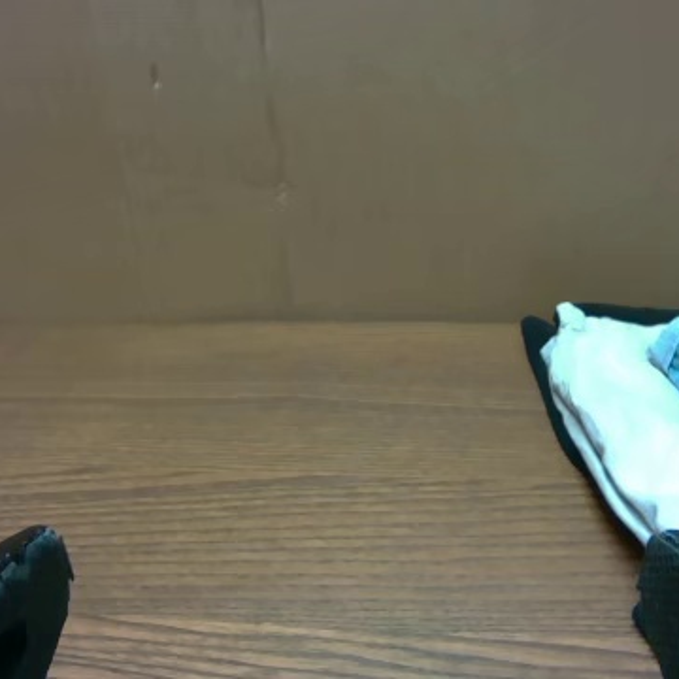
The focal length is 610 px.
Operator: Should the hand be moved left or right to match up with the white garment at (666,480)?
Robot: right
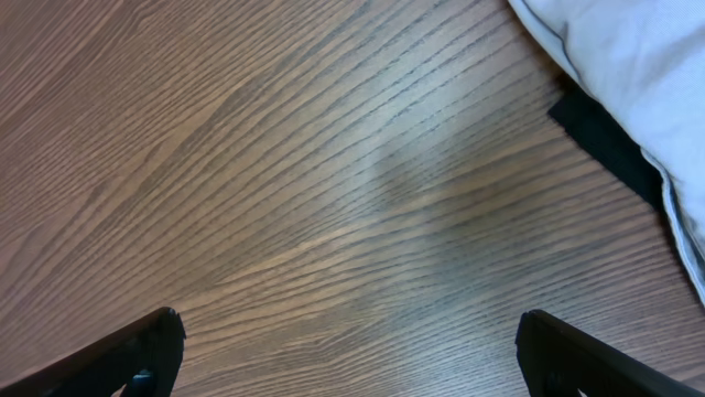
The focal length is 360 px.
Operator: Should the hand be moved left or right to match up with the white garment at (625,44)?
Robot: right
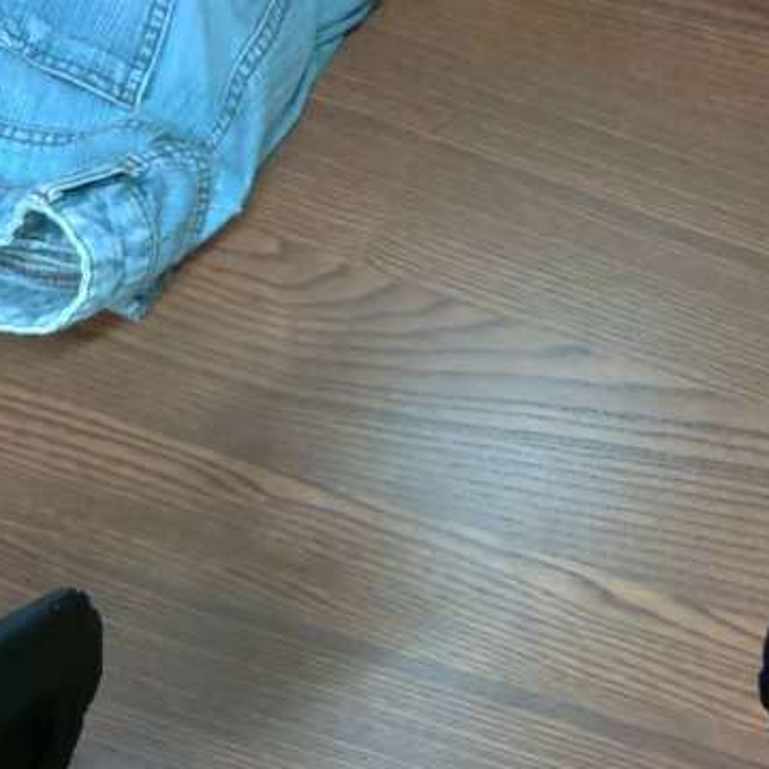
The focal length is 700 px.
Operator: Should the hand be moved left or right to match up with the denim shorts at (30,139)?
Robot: left
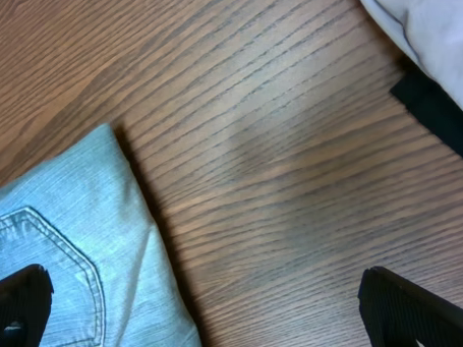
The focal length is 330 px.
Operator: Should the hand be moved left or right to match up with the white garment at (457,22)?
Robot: right
